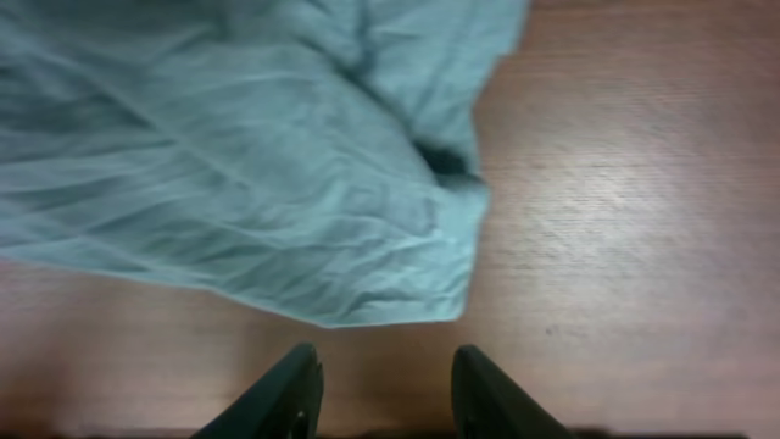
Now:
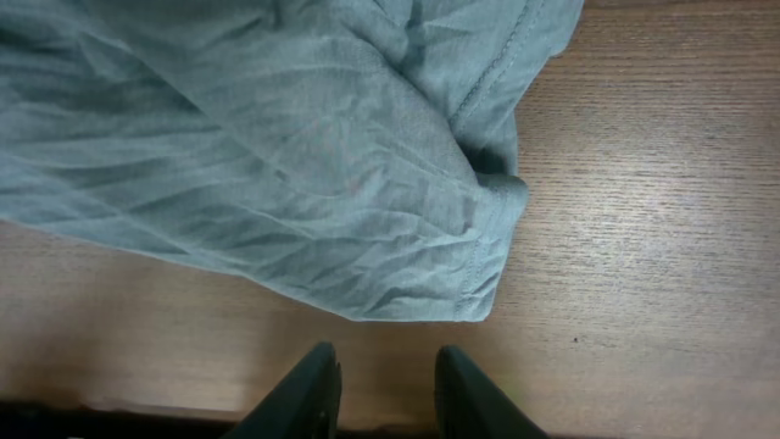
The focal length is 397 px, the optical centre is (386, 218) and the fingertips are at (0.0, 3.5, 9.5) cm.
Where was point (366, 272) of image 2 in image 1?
[335, 278]
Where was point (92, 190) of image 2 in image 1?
[47, 212]
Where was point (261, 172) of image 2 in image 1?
[222, 185]
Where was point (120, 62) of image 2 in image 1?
[66, 81]
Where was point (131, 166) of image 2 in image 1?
[85, 185]
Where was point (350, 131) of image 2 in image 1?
[308, 139]
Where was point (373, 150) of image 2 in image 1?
[333, 157]
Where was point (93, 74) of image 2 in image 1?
[39, 93]
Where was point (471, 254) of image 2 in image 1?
[438, 254]
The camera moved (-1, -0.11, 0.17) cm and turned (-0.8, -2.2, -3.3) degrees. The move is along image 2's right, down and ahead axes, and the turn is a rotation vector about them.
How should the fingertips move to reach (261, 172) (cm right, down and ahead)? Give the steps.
In image 1: (222, 185)
Lens distortion: small
Corrected for the turn = (222, 185) rotated by (0.8, 2.2, 3.3) degrees = (242, 171)
Parallax in x = 242 - 261 = -19 px
Pixels from centre = 242 - 386 = -144 px
Depth = (focal length * move right - pixels from centre * move ahead) / parallax = (397 * (-1) - (-144) * 0.17) / (-19) = (-397 - (-24.48)) / (-19) = -372.52 / (-19) = 19.6 cm
Right of the camera = (x - centre x) * depth / focal length = (261 - 386) * 19.6 / 397 = -6.2 cm
Down from the camera = (y - centre y) * depth / focal length = (172 - 218) * 19.6 / 397 = -2.3 cm
From the fingertips = (right, down, depth) - fingertips = (-6.2, -2.3, 19.6) - (0.0, 3.5, 9.5) = (-6.2, -5.8, 10.1) cm
Between the fingers? no
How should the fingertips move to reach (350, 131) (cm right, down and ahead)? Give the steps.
In image 1: (308, 139)
Lens distortion: small
Corrected for the turn = (308, 139) rotated by (0.8, 2.2, 3.3) degrees = (328, 130)
Parallax in x = 328 - 350 = -22 px
Pixels from centre = 328 - 386 = -58 px
Depth = (focal length * move right - pixels from centre * move ahead) / parallax = (397 * (-1) - (-58) * 0.17) / (-22) = (-397 - (-9.86)) / (-22) = -387.14 / (-22) = 17.6 cm
Right of the camera = (x - centre x) * depth / focal length = (350 - 386) * 17.6 / 397 = -1.6 cm
Down from the camera = (y - centre y) * depth / focal length = (131 - 218) * 17.6 / 397 = -3.9 cm
From the fingertips = (right, down, depth) - fingertips = (-1.6, -3.9, 17.6) - (0.0, 3.5, 9.5) = (-1.6, -7.4, 8.1) cm
Between the fingers? no
